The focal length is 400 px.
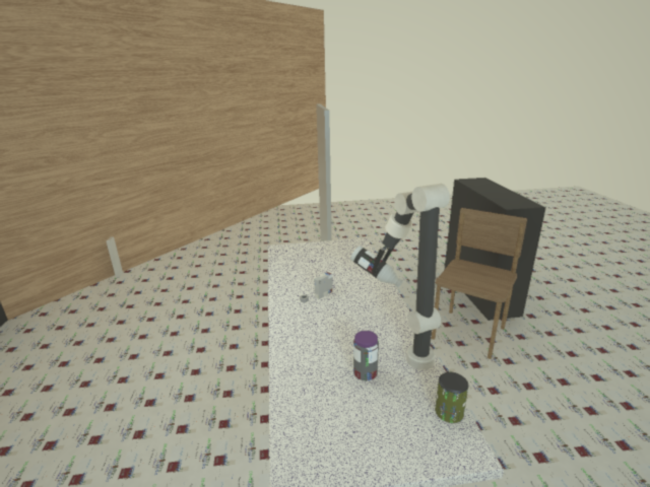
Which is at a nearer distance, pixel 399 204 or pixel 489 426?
pixel 399 204

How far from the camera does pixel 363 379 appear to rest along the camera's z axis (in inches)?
45.59

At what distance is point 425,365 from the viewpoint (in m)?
1.191

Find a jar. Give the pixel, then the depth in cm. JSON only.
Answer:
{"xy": [366, 355], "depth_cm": 112.0}

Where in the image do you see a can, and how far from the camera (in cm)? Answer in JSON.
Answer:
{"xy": [451, 397], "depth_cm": 98.3}

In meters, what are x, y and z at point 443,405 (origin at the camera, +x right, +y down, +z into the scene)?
(0.299, 0.410, 1.007)

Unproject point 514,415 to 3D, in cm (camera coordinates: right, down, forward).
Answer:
(103.7, 94.2, 217.9)

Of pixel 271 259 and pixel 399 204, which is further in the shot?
pixel 271 259

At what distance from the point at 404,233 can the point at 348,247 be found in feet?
2.623

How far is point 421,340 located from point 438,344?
1697 mm

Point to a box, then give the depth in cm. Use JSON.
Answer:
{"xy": [323, 285], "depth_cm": 157.6}

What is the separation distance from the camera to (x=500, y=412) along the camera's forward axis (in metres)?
2.200

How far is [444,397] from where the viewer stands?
3.268 feet

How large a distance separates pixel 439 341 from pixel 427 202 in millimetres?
2014

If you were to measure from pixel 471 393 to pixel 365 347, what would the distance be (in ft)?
5.077

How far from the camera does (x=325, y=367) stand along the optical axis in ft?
4.007

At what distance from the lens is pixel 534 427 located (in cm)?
210.3

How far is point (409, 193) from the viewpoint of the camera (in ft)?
3.889

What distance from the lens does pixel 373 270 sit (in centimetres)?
136.2

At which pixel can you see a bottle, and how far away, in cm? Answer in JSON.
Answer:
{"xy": [369, 263], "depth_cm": 137.8}
